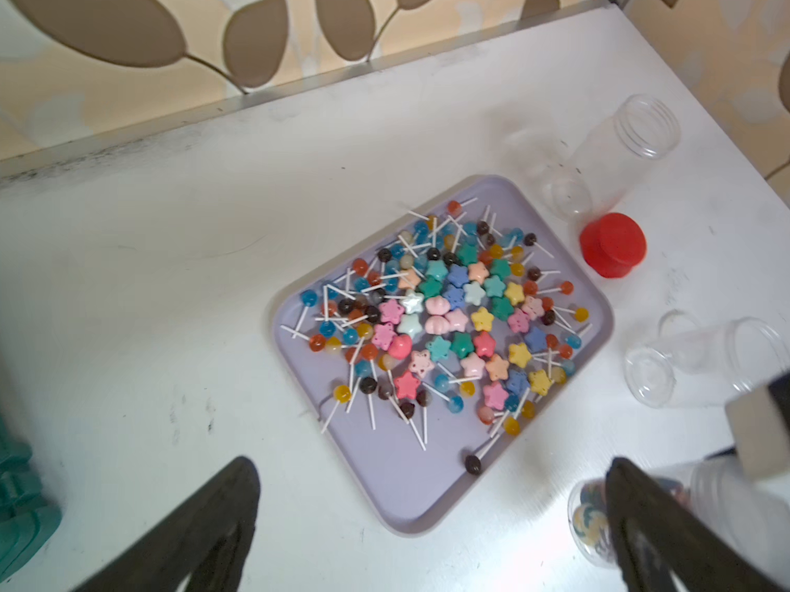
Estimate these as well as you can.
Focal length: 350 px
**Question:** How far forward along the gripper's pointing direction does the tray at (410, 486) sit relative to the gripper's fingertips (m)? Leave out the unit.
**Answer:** 0.129

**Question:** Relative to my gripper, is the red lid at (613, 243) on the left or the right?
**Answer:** right

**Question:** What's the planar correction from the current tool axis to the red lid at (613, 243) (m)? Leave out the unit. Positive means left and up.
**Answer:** -0.208, -0.059

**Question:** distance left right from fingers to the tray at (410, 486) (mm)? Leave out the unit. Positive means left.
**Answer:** 19

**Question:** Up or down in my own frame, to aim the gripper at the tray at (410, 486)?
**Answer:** down

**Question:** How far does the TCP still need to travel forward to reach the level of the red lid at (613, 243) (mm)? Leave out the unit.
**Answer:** 312

